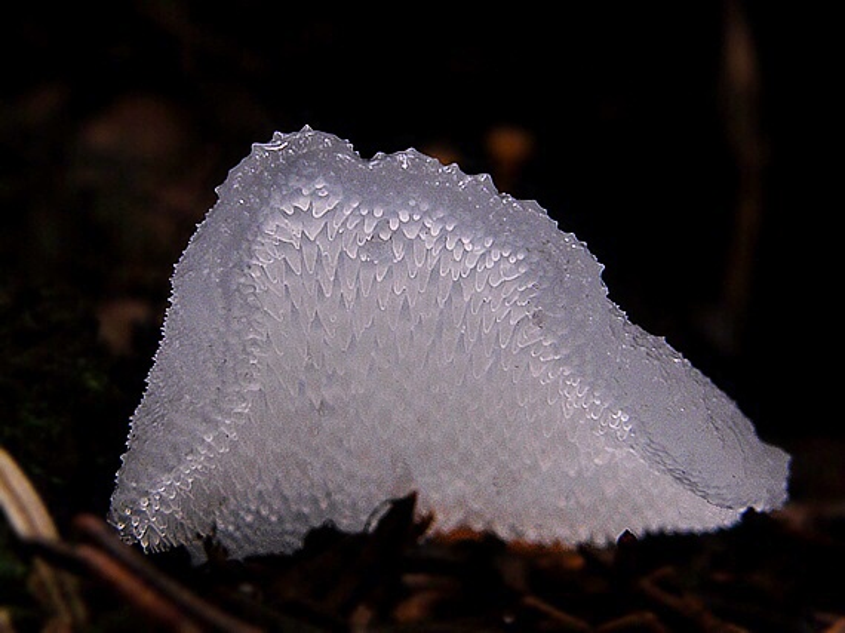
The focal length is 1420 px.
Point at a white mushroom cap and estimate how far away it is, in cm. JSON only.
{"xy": [414, 371], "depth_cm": 8.8}
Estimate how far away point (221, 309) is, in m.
0.089
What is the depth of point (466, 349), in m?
0.088
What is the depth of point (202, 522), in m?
0.094
